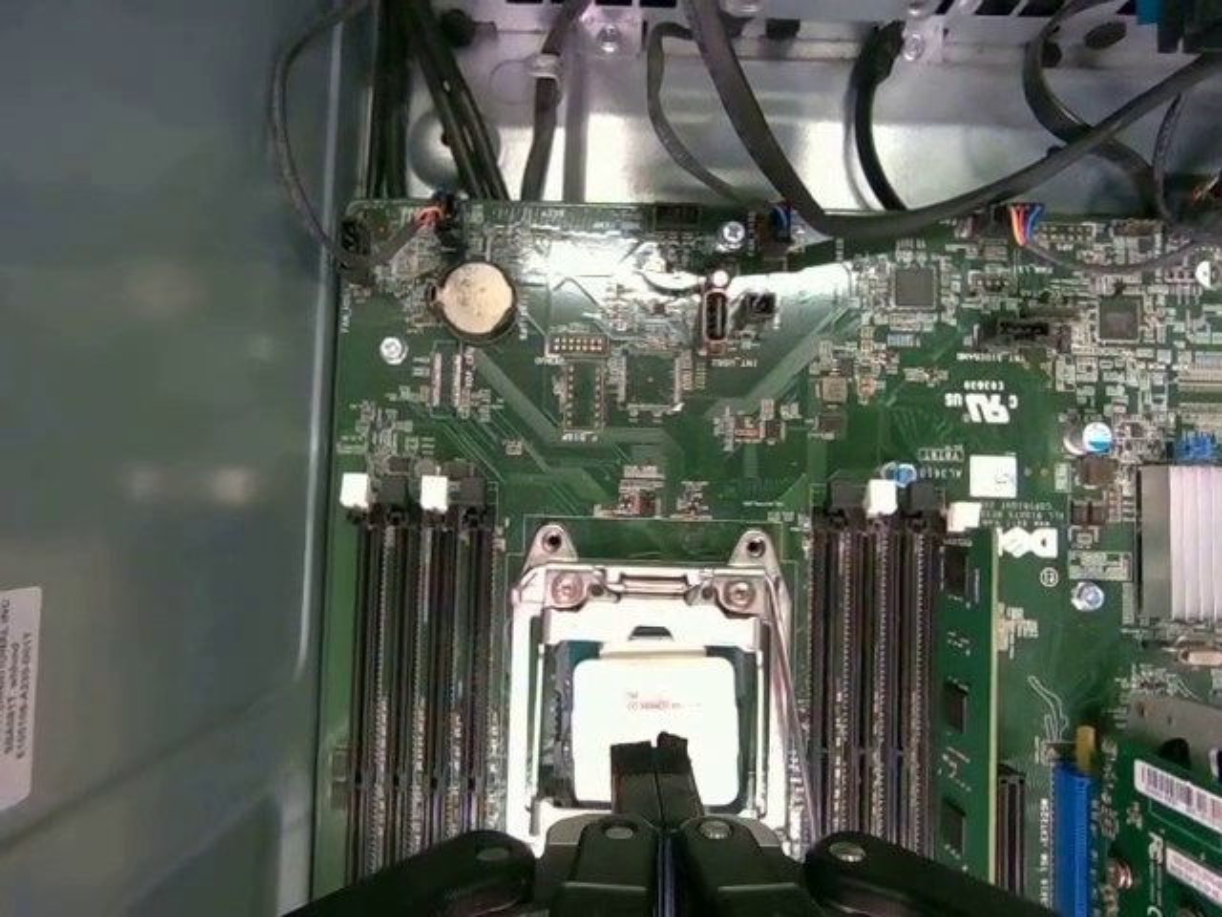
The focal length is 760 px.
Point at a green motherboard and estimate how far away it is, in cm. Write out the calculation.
Pixel: (927, 425)
Opposite edges: (330, 544), (1141, 566)
Span in pixels = √((1141 - 330)² + (566 - 544)²) = 811 px
Actual span ≈ 22.5 cm
Depth = focal length · actual span / span in pixels = 760 · 22.5 / 811 = 21.1 cm
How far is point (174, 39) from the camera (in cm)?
13.7
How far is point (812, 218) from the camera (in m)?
0.194
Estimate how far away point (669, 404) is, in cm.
21.2
